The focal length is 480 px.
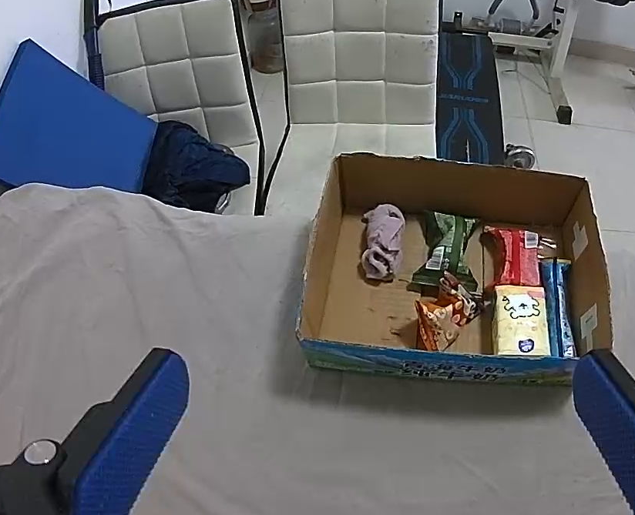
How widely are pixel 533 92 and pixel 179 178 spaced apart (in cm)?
167.4

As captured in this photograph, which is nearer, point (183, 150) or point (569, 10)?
point (183, 150)

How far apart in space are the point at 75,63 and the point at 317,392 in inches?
39.13

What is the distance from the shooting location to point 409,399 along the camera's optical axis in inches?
21.32

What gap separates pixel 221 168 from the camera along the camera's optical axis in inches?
46.36

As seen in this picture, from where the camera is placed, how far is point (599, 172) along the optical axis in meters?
1.669

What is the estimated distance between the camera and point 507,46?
2060mm

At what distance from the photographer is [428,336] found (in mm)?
566

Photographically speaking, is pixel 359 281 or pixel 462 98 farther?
pixel 462 98

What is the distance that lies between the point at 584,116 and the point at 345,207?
5.662ft

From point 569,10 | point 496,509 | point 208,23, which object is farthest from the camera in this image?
point 569,10

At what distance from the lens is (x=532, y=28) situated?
1970 millimetres

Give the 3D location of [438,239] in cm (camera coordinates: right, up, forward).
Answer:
(16.6, 2.4, 64.0)

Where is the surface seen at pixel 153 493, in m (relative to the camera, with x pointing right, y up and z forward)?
(-0.196, -0.277, 0.485)

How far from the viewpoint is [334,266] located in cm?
66.0

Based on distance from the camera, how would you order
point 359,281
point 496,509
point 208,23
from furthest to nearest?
point 208,23 > point 359,281 > point 496,509

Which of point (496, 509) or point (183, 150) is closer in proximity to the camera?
point (496, 509)

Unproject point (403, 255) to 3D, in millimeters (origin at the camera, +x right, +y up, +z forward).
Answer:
(119, 2, 657)

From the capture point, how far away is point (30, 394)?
55.5 cm

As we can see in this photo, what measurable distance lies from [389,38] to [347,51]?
0.115 m

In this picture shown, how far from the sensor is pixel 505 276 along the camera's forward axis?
0.587m

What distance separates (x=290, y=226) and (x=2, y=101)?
65.6 centimetres

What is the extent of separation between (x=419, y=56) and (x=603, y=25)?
1.592 m
